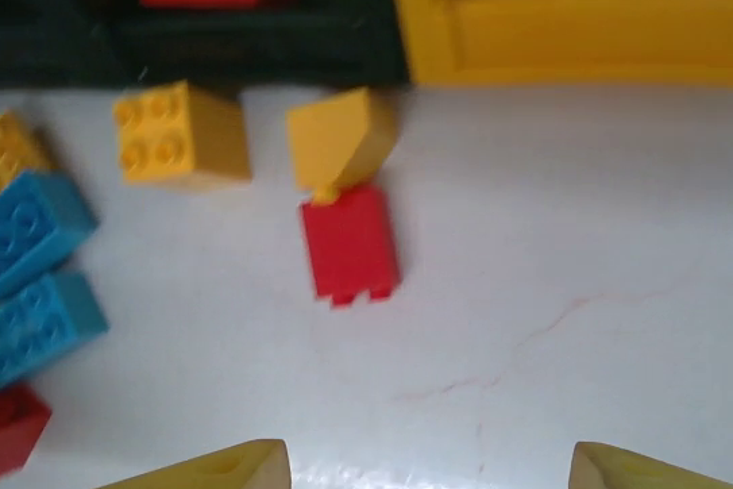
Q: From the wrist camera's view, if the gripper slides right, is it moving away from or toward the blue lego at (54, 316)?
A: away from
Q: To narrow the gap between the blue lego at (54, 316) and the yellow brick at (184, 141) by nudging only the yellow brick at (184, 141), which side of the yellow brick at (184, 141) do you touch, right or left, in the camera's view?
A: right
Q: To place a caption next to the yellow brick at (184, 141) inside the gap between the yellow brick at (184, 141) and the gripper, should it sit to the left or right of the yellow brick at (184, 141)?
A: right
